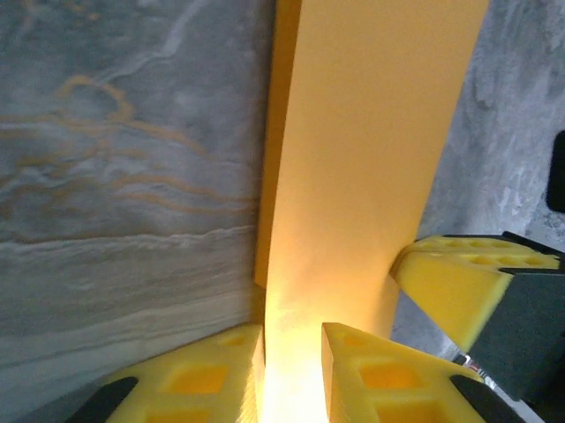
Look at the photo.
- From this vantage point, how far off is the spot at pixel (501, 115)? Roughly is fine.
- 19 cm
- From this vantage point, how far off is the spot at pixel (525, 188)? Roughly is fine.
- 35 cm
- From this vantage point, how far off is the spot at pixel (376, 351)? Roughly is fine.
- 7 cm
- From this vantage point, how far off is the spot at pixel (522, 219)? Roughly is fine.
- 41 cm
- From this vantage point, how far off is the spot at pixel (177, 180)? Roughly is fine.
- 6 cm
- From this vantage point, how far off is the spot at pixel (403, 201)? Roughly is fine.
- 13 cm
